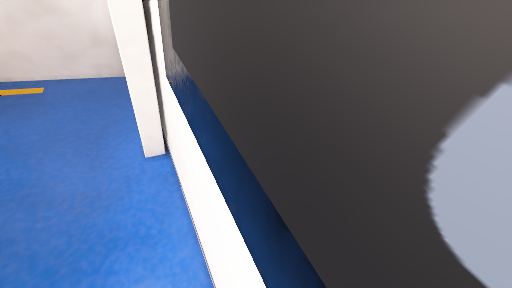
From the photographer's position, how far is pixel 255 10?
13.9 centimetres

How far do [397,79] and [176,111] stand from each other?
132.0cm

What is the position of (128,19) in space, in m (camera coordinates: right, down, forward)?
(-0.819, -0.799, 1.331)

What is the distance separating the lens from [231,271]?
2.854 feet

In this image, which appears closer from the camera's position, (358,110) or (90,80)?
(358,110)

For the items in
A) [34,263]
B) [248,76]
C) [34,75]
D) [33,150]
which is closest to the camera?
[248,76]

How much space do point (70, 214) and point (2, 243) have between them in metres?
0.35

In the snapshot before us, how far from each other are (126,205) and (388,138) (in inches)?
79.65

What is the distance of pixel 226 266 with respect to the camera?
3.062ft

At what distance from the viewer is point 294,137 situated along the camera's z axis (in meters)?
0.13

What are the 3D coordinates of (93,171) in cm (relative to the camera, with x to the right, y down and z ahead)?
(-147.1, 24.9, 187.7)

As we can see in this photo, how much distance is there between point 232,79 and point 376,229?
158mm

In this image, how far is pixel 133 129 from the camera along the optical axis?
2372 mm

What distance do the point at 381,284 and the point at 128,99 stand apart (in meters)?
3.29

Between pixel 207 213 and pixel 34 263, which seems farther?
pixel 34 263

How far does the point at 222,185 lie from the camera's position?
11.99 inches

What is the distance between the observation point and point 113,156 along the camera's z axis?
2040 millimetres

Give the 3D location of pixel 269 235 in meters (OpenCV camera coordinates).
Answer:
(0.013, 0.088, 0.200)

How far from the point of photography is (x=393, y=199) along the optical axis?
8.3 centimetres

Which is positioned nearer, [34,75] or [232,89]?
[232,89]

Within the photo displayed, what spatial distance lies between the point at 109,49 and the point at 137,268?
2928 millimetres

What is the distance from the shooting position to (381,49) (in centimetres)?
7.6

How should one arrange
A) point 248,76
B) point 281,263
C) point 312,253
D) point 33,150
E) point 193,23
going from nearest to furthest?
point 312,253, point 248,76, point 281,263, point 193,23, point 33,150
